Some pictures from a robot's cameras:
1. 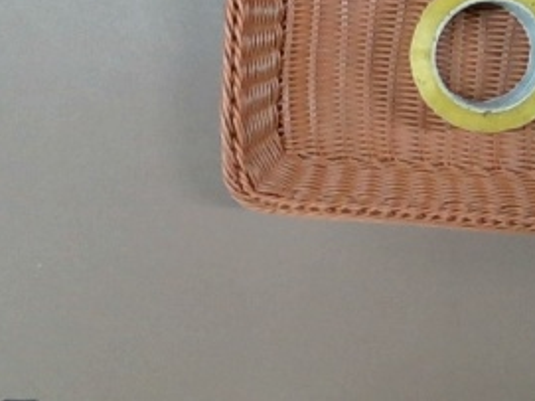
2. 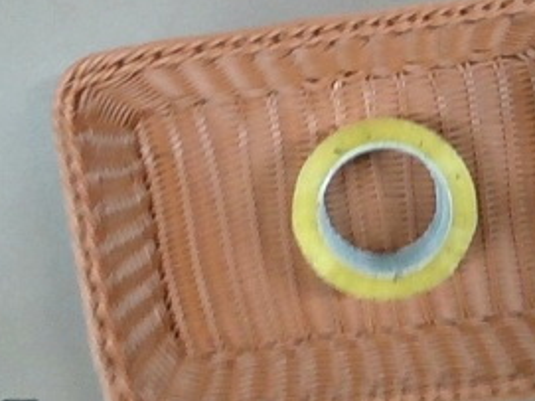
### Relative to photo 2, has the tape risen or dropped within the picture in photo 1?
risen

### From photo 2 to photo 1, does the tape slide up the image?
yes

